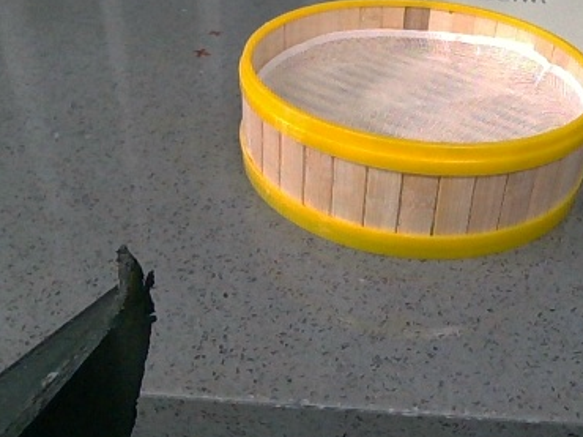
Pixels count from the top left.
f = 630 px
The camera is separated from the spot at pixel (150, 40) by 56 cm.
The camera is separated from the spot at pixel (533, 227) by 33 cm.
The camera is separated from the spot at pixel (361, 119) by 38 cm.
